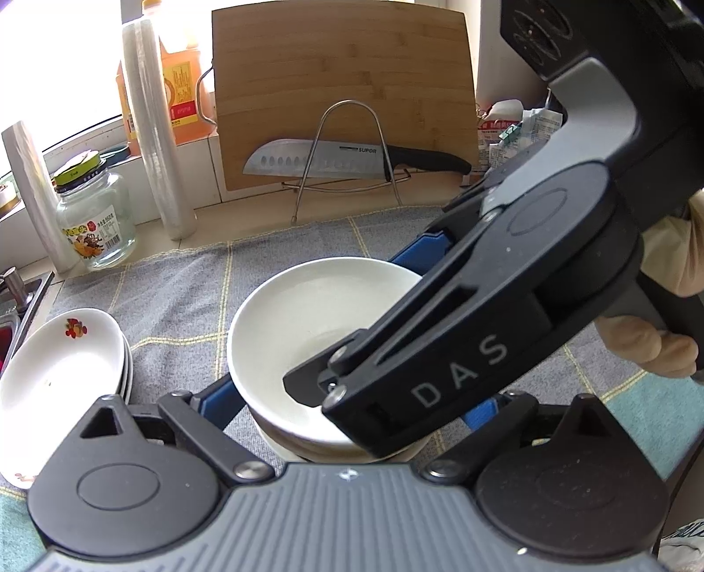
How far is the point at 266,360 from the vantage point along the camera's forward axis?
0.152 m

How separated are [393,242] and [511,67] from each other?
1.360ft

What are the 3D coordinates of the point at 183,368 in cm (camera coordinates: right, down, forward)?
(-14.1, 6.2, 25.2)

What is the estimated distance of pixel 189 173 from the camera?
0.421 m

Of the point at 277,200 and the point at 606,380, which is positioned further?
the point at 277,200

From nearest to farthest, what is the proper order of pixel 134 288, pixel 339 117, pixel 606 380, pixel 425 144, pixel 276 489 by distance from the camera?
pixel 276 489 → pixel 606 380 → pixel 134 288 → pixel 339 117 → pixel 425 144

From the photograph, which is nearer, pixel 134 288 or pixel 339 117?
pixel 134 288

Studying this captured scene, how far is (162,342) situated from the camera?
0.862 ft

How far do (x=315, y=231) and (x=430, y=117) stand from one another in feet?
0.733

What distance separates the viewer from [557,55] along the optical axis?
0.221ft

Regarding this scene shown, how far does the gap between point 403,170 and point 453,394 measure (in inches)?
15.75

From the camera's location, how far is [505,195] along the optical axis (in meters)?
0.097

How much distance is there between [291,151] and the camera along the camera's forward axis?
0.363 meters

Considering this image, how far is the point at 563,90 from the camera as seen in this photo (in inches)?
3.18

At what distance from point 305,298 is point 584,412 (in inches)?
5.73

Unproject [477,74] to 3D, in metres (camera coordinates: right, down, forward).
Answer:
(0.217, -0.373, 0.430)

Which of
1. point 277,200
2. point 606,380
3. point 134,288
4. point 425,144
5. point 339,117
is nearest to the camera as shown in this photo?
point 606,380

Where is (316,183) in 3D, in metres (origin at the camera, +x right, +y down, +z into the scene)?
(-0.047, -0.164, 0.462)

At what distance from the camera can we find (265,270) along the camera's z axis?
342 millimetres

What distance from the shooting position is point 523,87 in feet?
1.456

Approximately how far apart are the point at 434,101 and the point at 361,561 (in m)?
0.475

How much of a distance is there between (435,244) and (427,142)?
29.9 centimetres

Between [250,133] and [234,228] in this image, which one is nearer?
[250,133]
